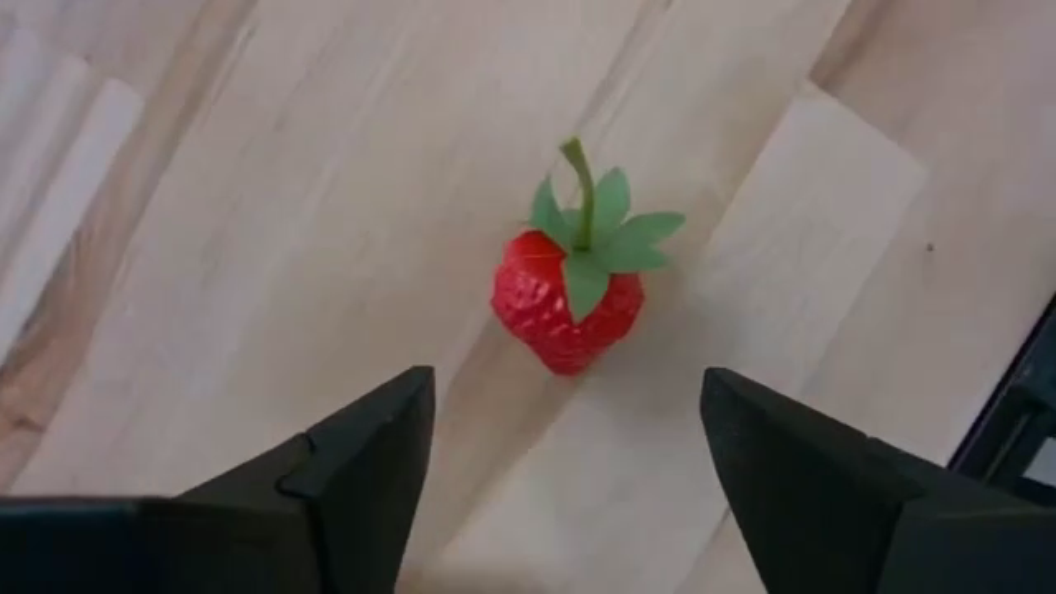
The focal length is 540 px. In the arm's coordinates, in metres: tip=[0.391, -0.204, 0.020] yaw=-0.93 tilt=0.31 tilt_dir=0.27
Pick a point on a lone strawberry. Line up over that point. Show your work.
Lone strawberry: pixel (570, 297)
Spot straight below the gripper: (564, 375)
Gap right in the picture ≈ -0.004 m
Gap up in the picture ≈ 0.021 m
Picture right, in the arm's axes = (cos(yaw), sin(yaw)) = (cos(-0.93), sin(-0.93)) = (0.598, -0.802)
Picture up, in the arm's axes = (-sin(yaw), cos(yaw)) = (0.802, 0.598)
Move = gap right × picture right + gap up × picture up = -0.004 × (0.598, -0.802) + 0.021 × (0.802, 0.598) = (0.014, 0.016) m
Goal = tip + move = (0.391, -0.204) + (0.014, 0.016) = (0.405, -0.188) m
Distance to move = √(0.014² + 0.016²) = 0.021 m
Lined up before moving (within 0.02 m)? 0.021 ≥ 0.02, so no
